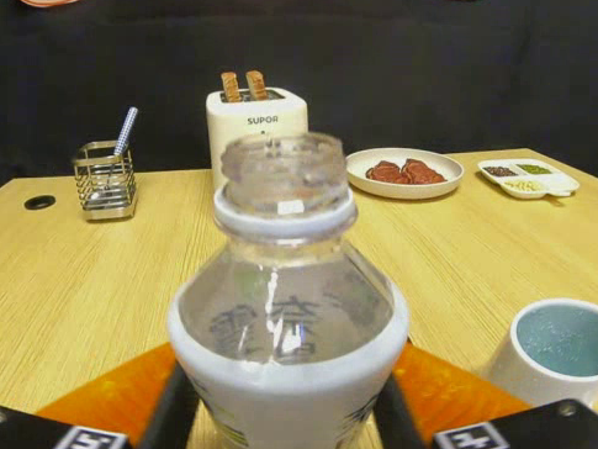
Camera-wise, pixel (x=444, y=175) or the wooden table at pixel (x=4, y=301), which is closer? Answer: Between pixel (x=444, y=175) and the wooden table at pixel (x=4, y=301), the one more in the foreground is the wooden table at pixel (x=4, y=301).
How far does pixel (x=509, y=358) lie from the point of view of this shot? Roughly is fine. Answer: Pixel (x=509, y=358) lies at roughly 16 centimeters from the camera.
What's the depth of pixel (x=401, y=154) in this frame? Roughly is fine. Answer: The range from the camera to pixel (x=401, y=154) is 66 centimeters.
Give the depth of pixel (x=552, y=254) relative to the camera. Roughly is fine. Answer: The distance from the camera to pixel (x=552, y=254) is 39 centimeters.
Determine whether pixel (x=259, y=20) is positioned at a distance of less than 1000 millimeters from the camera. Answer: Yes
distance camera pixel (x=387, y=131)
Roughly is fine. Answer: Along the camera's viewing axis, pixel (x=387, y=131) is 77 centimeters out.
